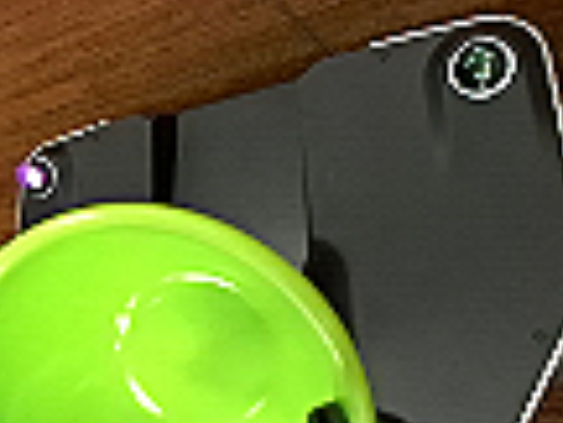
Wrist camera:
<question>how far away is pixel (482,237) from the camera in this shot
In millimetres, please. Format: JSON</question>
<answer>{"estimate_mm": 395}</answer>
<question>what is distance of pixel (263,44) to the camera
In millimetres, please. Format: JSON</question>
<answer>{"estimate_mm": 689}</answer>
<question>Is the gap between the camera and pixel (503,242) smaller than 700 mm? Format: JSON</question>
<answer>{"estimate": true}</answer>
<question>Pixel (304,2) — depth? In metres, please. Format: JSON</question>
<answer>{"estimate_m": 0.688}</answer>
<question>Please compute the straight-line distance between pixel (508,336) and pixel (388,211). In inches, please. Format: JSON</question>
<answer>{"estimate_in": 5.6}</answer>
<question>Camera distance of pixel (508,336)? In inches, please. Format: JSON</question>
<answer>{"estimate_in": 14.6}</answer>
